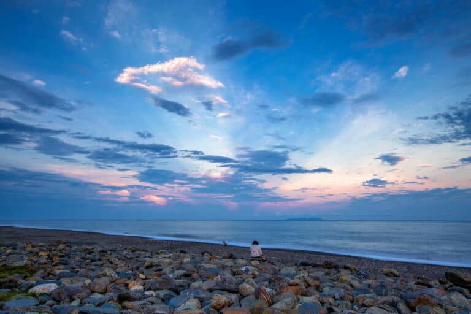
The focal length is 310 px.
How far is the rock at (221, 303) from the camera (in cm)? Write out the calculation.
Opposite edges: (210, 302), (230, 302)
Actual size ≈ 37.0 cm
Size in pixels = 230 - 210 = 20 px
Distance from the camera = focal length * actual size / size in pixels = 310 * 37.0 / 20 = 573.5 cm
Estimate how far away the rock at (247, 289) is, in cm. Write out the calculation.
Opposite edges: (238, 290), (255, 290)
Actual size ≈ 35.6 cm
Size in pixels = 255 - 238 = 17 px
Distance from the camera = focal length * actual size / size in pixels = 310 * 35.6 / 17 = 649.2 cm
